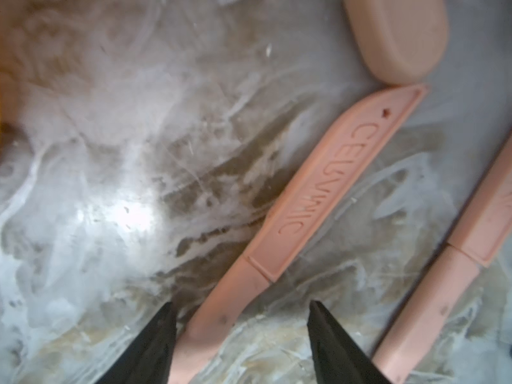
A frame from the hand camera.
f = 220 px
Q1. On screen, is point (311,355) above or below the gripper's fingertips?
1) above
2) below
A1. 2

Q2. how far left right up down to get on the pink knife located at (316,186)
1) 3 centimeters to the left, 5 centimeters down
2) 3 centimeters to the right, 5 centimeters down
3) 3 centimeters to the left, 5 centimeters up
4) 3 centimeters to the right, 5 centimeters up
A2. 4

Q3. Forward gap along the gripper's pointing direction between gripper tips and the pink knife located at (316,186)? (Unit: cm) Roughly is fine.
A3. 1 centimeter.

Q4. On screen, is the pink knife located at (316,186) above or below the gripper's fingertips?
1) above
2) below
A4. 1

